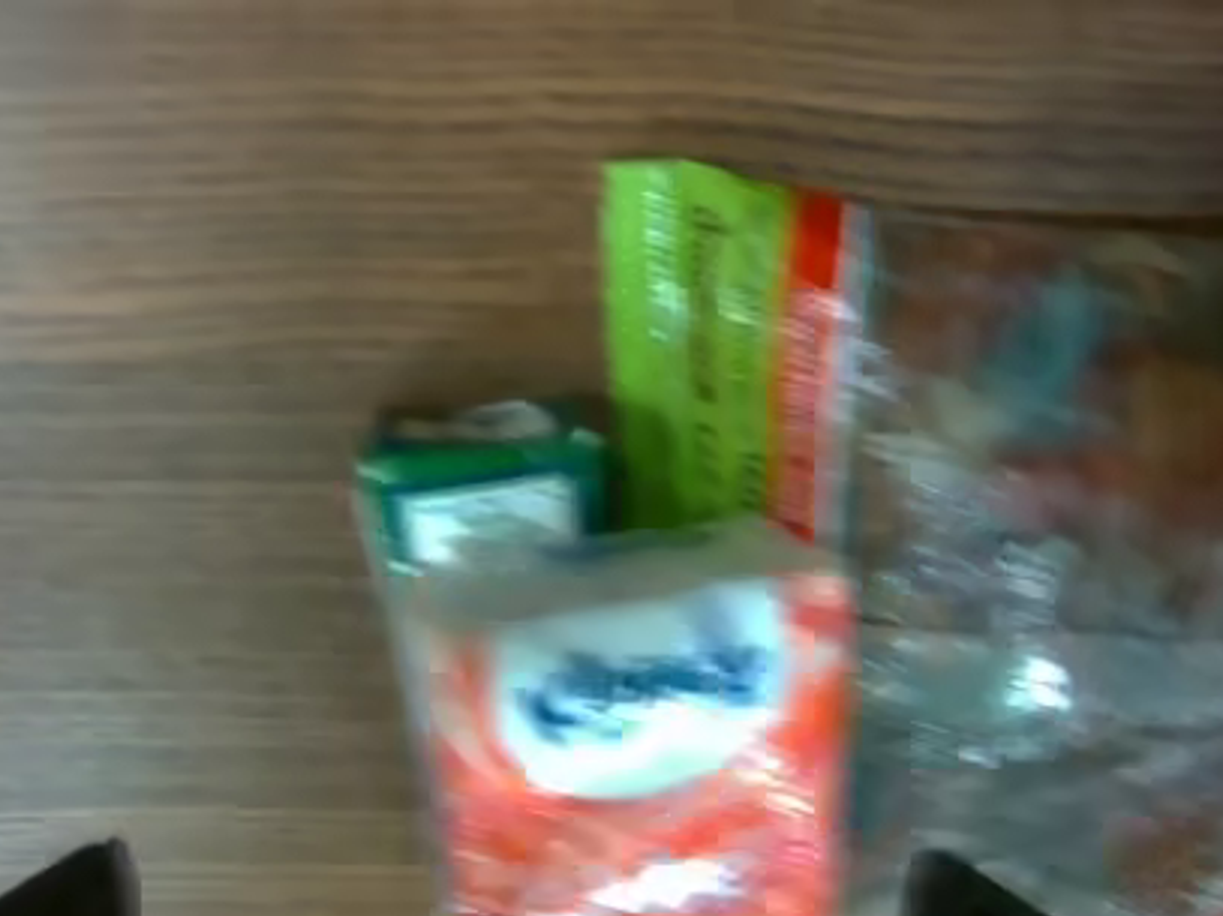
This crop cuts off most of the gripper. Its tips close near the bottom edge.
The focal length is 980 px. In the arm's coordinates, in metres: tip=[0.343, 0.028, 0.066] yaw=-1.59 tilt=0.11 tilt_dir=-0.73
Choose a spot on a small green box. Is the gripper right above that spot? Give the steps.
Small green box: at (479, 479)
Where the gripper would land: (503, 776)
Offset right in the picture ≈ -0.002 m
Offset up in the picture ≈ 0.028 m
Picture right, in the arm's axes = (cos(yaw), sin(yaw)) = (cos(-1.59), sin(-1.59)) = (-0.019, -1.000)
Picture up, in the arm's axes = (-sin(yaw), cos(yaw)) = (1.000, -0.019)
Move = offset right × picture right + offset up × picture up = -0.002 × (-0.019, -1.000) + 0.028 × (1.000, -0.019) = (0.028, 0.001) m
New position = tip + move = (0.343, 0.028) + (0.028, 0.001) = (0.371, 0.029) m
Length of the move = √(0.028² + 0.001²) = 0.028 m
Lined up (within 0.02 m)? 0.028 ≥ 0.02, so no
